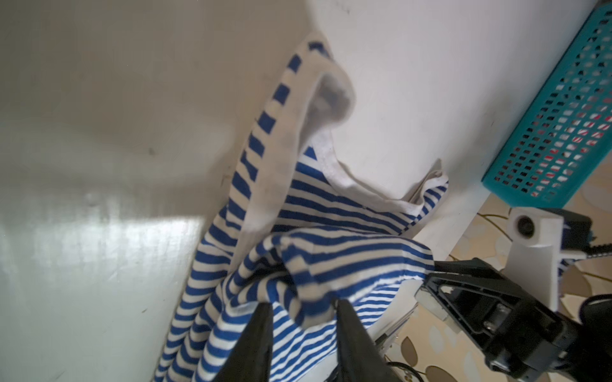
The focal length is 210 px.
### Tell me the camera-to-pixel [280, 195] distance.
around 3.4 inches

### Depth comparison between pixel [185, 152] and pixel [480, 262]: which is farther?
pixel [480, 262]

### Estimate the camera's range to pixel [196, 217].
around 3.9 inches

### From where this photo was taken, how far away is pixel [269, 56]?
around 3.2 inches

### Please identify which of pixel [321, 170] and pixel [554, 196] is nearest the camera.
pixel [321, 170]

